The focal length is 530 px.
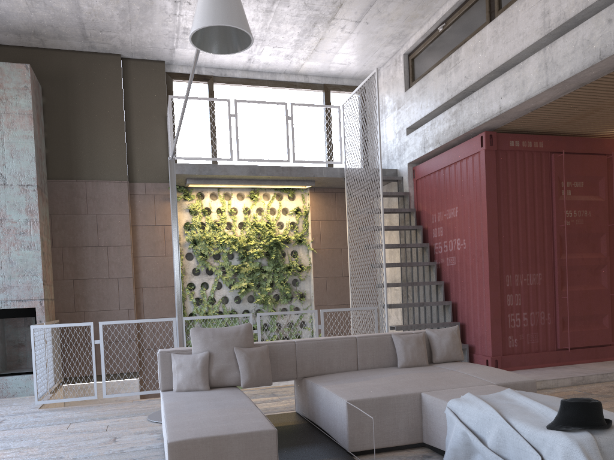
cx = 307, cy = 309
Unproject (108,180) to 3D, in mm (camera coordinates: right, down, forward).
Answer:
(-3105, -2016, 8237)

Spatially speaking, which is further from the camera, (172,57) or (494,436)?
(172,57)

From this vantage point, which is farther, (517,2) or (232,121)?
(232,121)

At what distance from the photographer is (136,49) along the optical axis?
8.13 m

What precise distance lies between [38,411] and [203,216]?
4130mm

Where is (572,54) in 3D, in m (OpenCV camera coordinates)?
(2.60, -2.49, 5.14)

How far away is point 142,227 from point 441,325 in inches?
194

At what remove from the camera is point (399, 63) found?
28.1 ft

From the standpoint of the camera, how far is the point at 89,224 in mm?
8146

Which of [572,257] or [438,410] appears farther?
[572,257]

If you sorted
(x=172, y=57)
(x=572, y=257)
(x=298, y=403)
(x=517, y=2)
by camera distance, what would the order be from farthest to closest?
(x=172, y=57) → (x=572, y=257) → (x=517, y=2) → (x=298, y=403)

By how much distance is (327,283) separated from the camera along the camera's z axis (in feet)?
30.7

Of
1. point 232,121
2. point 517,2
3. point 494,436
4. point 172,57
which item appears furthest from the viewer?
point 232,121

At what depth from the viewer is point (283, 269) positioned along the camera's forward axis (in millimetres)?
9253

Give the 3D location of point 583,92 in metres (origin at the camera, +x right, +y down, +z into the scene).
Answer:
(2.97, -2.33, 5.64)

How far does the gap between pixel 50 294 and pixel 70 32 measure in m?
3.78

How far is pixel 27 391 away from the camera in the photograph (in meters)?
7.23

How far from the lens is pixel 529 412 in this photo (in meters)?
3.09

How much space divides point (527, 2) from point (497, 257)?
287 centimetres

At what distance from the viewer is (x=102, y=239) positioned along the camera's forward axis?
8.21 meters

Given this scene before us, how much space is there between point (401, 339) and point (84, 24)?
6254 mm

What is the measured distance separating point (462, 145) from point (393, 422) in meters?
4.66

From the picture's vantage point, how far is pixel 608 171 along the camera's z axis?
7.30 metres
